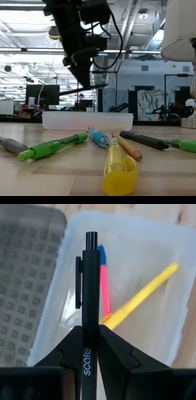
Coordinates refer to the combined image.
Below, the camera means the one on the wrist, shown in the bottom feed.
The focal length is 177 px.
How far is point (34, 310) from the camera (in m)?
0.228
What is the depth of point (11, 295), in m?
0.237
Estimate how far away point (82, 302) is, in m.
0.100
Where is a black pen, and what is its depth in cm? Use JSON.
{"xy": [89, 285], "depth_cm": 9.6}
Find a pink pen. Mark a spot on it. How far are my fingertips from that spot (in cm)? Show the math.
Where the fingertips would meet: at (91, 334), depth: about 11.0 cm
Pink pen: at (105, 285), depth: about 20.1 cm
Ahead = object depth - fingertip depth = 20.1 - 11.0 = 9.1 cm
Right of the fingertips: about 2.4 cm
Down from the fingertips: about -3.9 cm
Distance = sqrt(ahead^2 + right^2 + down^2) = sqrt(9.1^2 + 2.4^2 + (-3.9)^2) = 10.2 cm
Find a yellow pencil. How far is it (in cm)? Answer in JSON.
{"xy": [145, 293], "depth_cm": 18.8}
